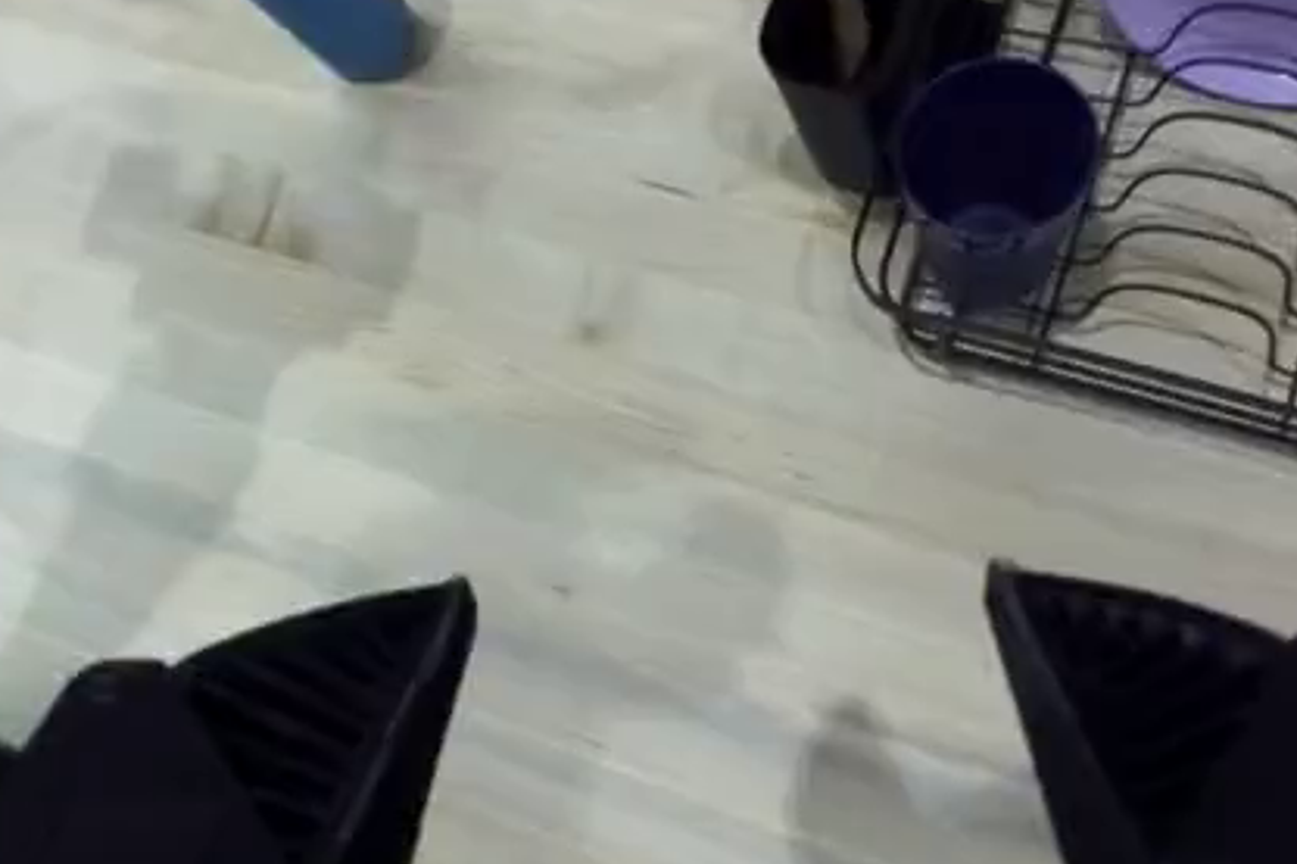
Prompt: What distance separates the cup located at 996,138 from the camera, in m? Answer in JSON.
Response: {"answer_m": 0.481}

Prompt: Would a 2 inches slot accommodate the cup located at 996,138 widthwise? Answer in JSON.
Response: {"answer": false}

